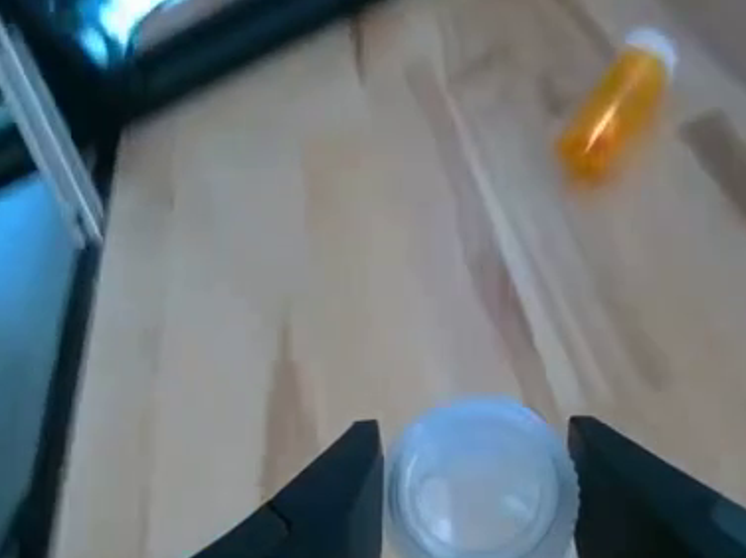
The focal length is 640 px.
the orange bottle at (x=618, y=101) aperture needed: 30 millimetres
